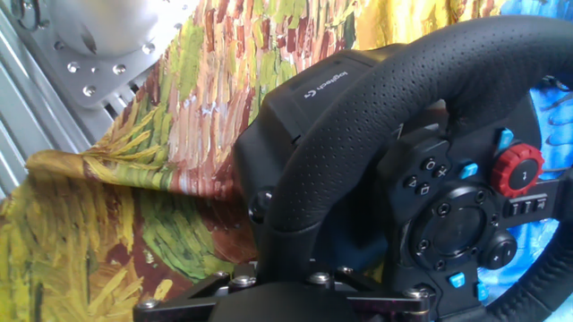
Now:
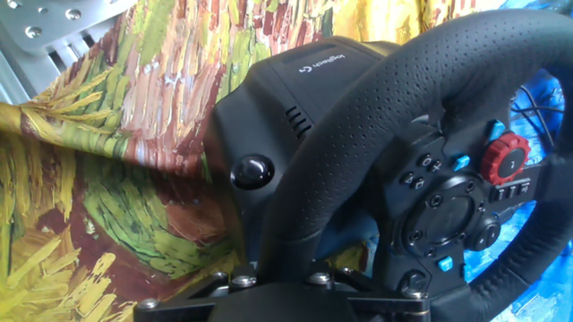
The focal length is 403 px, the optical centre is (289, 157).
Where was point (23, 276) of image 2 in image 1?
[100, 304]
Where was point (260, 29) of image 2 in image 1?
[284, 48]
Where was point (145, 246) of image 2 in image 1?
[196, 271]
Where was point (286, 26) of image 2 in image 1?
[308, 40]
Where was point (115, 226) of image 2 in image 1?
[169, 255]
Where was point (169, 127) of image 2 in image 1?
[209, 154]
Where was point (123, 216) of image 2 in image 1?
[175, 244]
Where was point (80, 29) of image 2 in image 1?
[126, 80]
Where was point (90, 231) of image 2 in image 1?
[150, 260]
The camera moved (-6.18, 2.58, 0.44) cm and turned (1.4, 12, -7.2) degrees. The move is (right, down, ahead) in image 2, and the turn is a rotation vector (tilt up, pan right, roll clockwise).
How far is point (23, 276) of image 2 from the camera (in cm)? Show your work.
Same point in image 1: (100, 304)
Lens distortion: small
Without the rotation = (100, 304) rotated by (-1.4, -12, 7.2) degrees = (-40, 303)
Disparity in x = -40 − 23 = -63 px
Pixels from centre = -40 − 289 = -329 px
Depth = (focal length × move right − pixels from centre × move ahead) ÷ disparity = (403 × (-6.18) − (-329) × 0.44) ÷ (-63) = (-2490.54 − (-144.76)) ÷ (-63) = -2345.78 ÷ (-63) = 37.2 cm
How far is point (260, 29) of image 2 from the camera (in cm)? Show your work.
Same point in image 1: (284, 48)
Lens distortion: small
Without the rotation = (284, 48) rotated by (-1.4, -12, 7.2) degrees = (212, 51)
Disparity in x = 212 − 260 = -48 px
Pixels from centre = 212 − 289 = -77 px
Depth = (focal length × move right − pixels from centre × move ahead) ÷ disparity = (403 × (-6.18) − (-77) × 0.44) ÷ (-48) = (-2490.54 − (-33.88)) ÷ (-48) = -2456.66 ÷ (-48) = 51.2 cm
